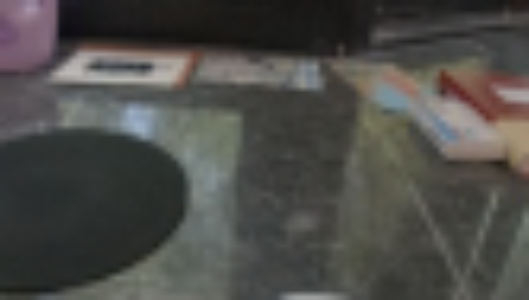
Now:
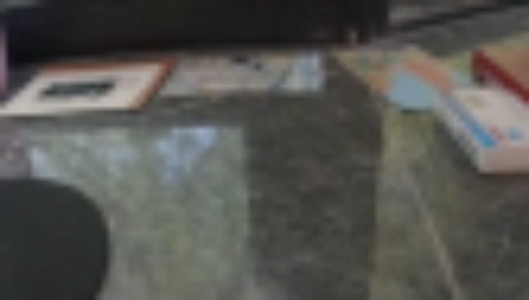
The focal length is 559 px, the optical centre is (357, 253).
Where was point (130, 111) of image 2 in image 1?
[174, 89]
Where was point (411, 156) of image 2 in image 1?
[388, 144]
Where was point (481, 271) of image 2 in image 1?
[446, 218]
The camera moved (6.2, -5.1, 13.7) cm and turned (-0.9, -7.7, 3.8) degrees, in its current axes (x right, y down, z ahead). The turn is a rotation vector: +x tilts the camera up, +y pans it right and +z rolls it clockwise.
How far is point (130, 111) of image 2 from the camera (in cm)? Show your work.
In image 1: (174, 89)
Lens distortion: too large to triangulate
Estimated depth ≈ 44.1 cm
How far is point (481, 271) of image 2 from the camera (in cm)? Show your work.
In image 1: (446, 218)
Lens distortion: small
With the camera's turn undone = (446, 218) rotated by (0.9, 7.7, -3.8) degrees = (522, 199)
Disparity in y = 199 - 271 = -72 px
Pixels from centre = 199 - 253 = -54 px
Depth = (focal length × move down - pixels from centre × move ahead) / disparity = (559 × (-5.1) - (-54) × 13.7) / (-72) = (-2850.9 - (-739.8)) / (-72) = -2111.1 / (-72) = 29.3 cm
